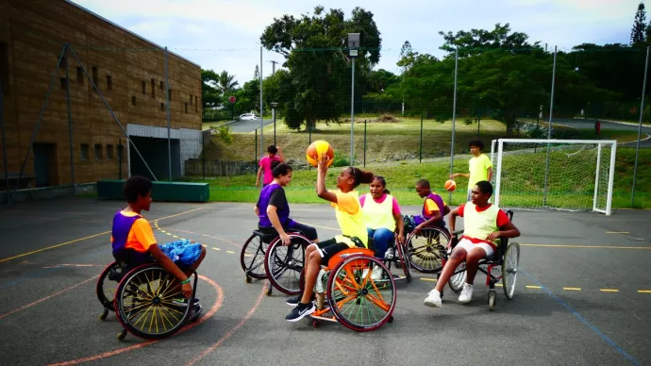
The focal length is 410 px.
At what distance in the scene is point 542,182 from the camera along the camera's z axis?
56.3 feet

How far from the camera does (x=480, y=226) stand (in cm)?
457

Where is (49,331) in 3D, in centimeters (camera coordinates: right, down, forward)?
(-265, 143, 390)

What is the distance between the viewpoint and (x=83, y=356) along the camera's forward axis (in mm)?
3436

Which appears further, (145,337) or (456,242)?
(456,242)

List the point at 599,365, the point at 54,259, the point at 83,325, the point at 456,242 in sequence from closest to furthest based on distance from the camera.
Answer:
1. the point at 599,365
2. the point at 83,325
3. the point at 456,242
4. the point at 54,259

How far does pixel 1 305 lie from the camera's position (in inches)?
180

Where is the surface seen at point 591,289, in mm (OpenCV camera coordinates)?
(3428, 1370, 5250)

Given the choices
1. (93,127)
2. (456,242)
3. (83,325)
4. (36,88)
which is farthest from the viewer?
(93,127)

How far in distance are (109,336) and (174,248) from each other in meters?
0.97

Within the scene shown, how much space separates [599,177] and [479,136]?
7.24 m

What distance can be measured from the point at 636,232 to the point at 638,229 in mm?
432

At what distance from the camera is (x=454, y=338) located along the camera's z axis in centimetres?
381

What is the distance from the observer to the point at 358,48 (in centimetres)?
1278

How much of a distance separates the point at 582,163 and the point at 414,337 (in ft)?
57.3

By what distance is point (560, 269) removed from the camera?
6129mm

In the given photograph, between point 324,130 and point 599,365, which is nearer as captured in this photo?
point 599,365

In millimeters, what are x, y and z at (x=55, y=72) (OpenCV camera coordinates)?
(-9765, -4005, 14695)

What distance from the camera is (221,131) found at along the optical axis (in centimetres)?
2919

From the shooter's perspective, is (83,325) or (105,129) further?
(105,129)

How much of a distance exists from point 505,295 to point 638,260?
11.1 ft

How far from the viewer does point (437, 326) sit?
4.07 meters

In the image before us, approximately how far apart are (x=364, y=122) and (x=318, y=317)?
16775 millimetres
